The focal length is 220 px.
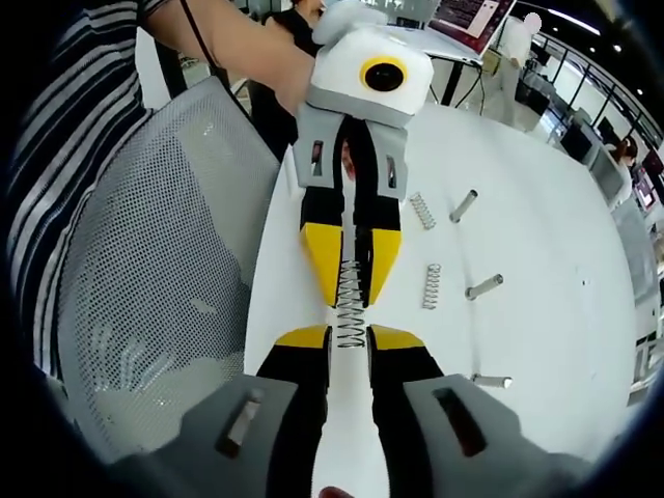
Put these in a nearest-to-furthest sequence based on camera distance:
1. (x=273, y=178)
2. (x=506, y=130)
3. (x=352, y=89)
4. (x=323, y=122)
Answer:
(x=352, y=89), (x=323, y=122), (x=273, y=178), (x=506, y=130)

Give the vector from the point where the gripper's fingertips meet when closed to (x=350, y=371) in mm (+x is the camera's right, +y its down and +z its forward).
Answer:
(5, 64, 55)

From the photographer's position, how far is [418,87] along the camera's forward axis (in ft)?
0.34

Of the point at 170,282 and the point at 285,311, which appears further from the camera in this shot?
the point at 285,311

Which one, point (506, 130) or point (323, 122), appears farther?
point (506, 130)

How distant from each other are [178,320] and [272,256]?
127mm

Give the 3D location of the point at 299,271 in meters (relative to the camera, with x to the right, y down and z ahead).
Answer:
(-0.044, 0.035, 0.232)

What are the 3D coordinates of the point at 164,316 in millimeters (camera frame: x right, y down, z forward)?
(-168, 74, 150)

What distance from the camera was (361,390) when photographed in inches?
6.73

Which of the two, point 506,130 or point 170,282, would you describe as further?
point 506,130

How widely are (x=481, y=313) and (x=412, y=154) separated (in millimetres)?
274

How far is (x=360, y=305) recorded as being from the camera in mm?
134

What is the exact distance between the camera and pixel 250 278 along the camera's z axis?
0.24m

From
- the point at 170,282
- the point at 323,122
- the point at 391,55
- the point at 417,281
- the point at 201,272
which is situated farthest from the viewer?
the point at 417,281

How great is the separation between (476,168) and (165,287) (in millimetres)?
494

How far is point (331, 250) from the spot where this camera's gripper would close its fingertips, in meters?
0.06

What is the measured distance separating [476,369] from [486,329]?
0.163ft

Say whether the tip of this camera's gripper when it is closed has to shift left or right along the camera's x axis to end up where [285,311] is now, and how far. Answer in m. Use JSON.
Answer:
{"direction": "left", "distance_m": 0.059}

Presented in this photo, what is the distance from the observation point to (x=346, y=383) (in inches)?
6.87

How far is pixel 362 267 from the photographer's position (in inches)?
5.52

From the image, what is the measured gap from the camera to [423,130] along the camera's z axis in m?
0.39

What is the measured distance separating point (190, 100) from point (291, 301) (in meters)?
0.25

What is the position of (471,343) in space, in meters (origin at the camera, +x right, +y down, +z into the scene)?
(0.145, 0.117, 0.192)

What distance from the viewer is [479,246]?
25.7 centimetres

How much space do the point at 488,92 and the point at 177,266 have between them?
4306 millimetres

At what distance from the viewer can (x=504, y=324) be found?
0.20 meters

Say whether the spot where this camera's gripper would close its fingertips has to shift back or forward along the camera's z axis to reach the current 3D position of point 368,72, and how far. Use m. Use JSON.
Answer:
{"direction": "back", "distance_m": 0.029}
